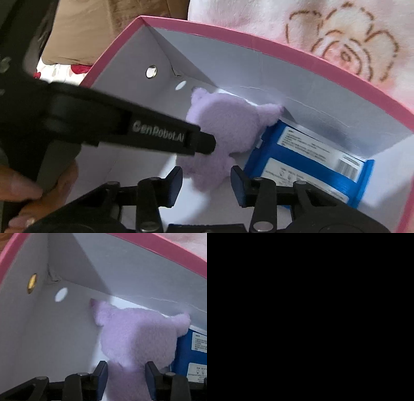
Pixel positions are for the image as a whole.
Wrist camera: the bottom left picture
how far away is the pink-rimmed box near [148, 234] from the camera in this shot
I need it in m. I'd say 0.106 m.
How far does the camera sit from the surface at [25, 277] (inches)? Approximately 4.9 in.
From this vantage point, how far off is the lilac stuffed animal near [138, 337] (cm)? That's 16.1 cm.
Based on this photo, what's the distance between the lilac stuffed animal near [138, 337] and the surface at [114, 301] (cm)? Straight line: 5.8 cm.
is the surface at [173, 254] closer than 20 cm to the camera Yes.
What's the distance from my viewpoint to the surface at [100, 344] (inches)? Close to 7.5 in.
